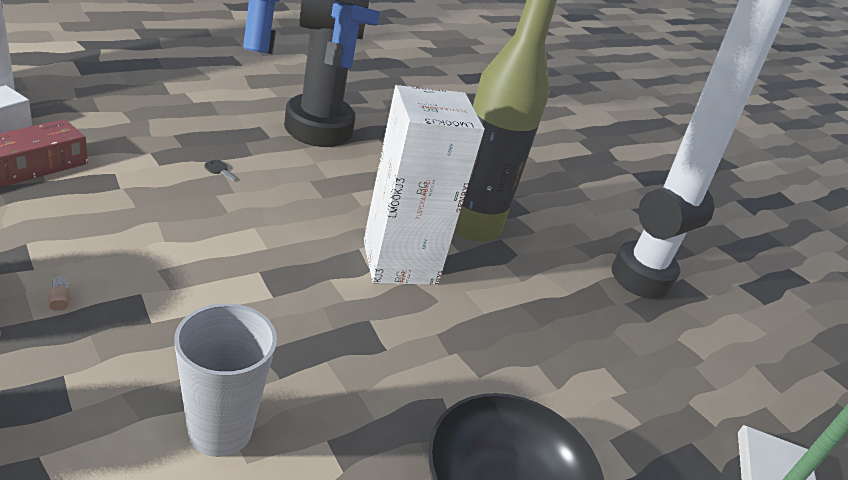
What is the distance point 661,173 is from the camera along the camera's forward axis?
3.553ft

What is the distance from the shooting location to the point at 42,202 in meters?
0.726

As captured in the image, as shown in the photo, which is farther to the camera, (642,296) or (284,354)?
(642,296)

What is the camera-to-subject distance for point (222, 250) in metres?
0.726

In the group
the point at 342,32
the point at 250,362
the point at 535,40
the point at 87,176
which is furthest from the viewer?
the point at 87,176

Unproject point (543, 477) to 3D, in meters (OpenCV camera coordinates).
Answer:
(0.098, 0.196, 0.581)

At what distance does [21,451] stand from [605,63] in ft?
4.053

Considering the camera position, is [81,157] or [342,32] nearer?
[342,32]

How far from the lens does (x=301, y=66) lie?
1112 mm

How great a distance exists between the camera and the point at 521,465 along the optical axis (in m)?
0.587

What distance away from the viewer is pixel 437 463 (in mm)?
552

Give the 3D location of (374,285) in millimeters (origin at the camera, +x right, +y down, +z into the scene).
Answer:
(-51, 47, 734)

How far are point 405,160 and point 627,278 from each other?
32.2 centimetres

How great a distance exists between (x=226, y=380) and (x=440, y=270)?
1.032 feet

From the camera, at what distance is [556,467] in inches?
22.97

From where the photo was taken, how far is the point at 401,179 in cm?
66.0

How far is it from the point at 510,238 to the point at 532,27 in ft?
0.849
